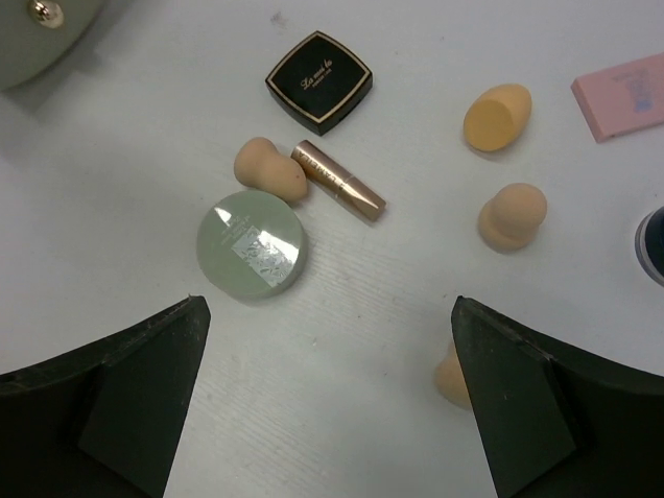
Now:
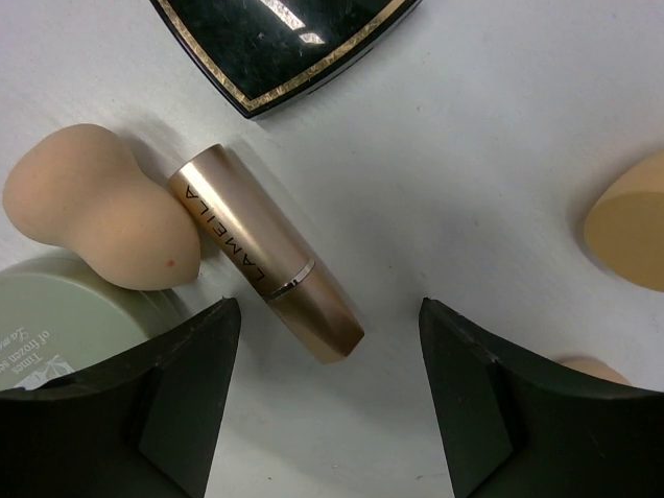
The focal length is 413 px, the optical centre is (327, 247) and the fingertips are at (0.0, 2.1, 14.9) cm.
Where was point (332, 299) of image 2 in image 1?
[360, 192]
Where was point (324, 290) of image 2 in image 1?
[356, 188]
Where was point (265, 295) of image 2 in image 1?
[334, 191]
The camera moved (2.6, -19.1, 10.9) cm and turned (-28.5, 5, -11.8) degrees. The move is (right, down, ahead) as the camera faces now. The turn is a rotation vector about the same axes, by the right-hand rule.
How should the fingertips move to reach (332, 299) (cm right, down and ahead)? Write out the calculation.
Same point in image 1: (360, 192)
Lens distortion: small
Corrected for the turn = (360, 192) rotated by (28.5, -5, 11.8) degrees = (364, -45)
Disparity in y = -45 - 299 = -344 px
Pixels from centre = -45 - 247 = -292 px
Depth = (focal length · move down - pixels from centre · move ahead) / disparity = (413 · (-19.1) - (-292) · 10.9) / (-344) = (-7888.3 - (-3182.8)) / (-344) = -4705.5 / (-344) = 13.7 cm
Right of the camera = (x - centre x) · depth / focal length = (332 - 327) · 13.7 / 413 = 0.2 cm
Down from the camera = (y - centre y) · depth / focal length = (299 - 247) · 13.7 / 413 = 1.7 cm
Offset = (right, down, depth) - fingertips = (0.2, 1.7, 13.7) - (0.0, 2.1, 14.9) = (0.2, -0.4, -1.2) cm
Between the fingers? maybe
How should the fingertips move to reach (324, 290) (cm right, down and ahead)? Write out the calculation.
Same point in image 1: (356, 188)
Lens distortion: small
Corrected for the turn = (356, 188) rotated by (28.5, -5, 11.8) degrees = (361, -52)
Disparity in y = -52 - 290 = -342 px
Pixels from centre = -52 - 247 = -299 px
Depth = (focal length · move down - pixels from centre · move ahead) / disparity = (413 · (-19.1) - (-299) · 10.9) / (-342) = (-7888.3 - (-3259.1)) / (-342) = -4629.2 / (-342) = 13.5 cm
Right of the camera = (x - centre x) · depth / focal length = (324 - 327) · 13.5 / 413 = -0.1 cm
Down from the camera = (y - centre y) · depth / focal length = (290 - 247) · 13.5 / 413 = 1.4 cm
Offset = (right, down, depth) - fingertips = (-0.1, 1.4, 13.5) - (0.0, 2.1, 14.9) = (-0.1, -0.7, -1.4) cm
Between the fingers? maybe
